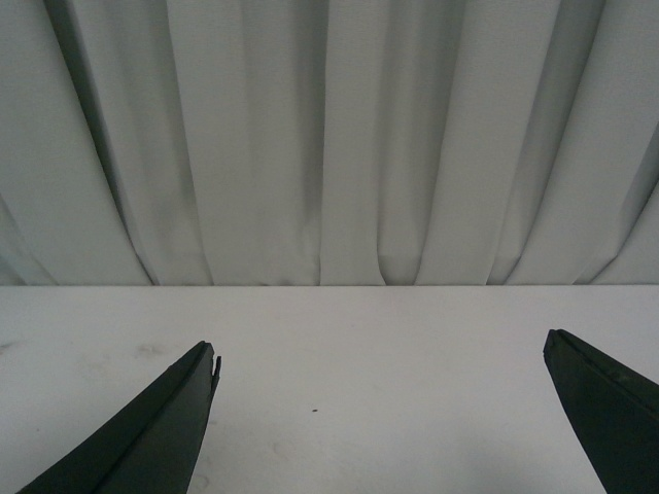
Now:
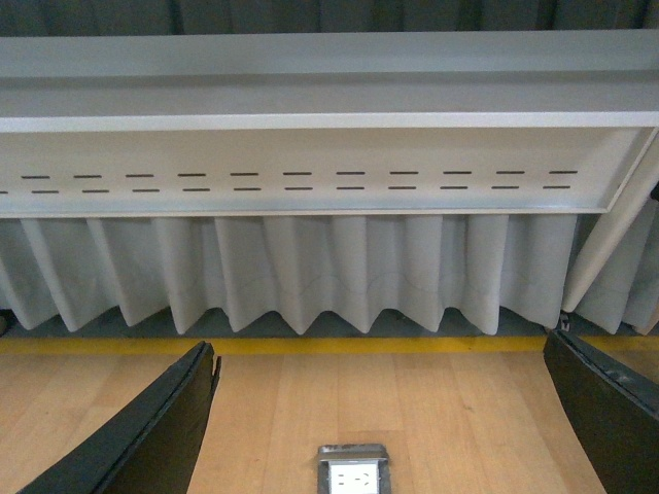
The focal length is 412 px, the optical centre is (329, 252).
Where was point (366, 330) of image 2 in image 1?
hidden
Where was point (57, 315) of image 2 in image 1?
hidden
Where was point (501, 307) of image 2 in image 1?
hidden
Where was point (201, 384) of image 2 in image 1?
on the gripper
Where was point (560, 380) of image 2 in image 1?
on the gripper
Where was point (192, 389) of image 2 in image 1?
on the gripper
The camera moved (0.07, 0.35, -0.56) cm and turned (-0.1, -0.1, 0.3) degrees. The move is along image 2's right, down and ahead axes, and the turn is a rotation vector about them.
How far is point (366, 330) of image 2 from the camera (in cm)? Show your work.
In image 1: hidden, so can't triangulate
Depth ≈ 86.7 cm
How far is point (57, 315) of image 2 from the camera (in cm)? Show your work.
In image 1: hidden, so can't triangulate
Depth ≈ 94.2 cm
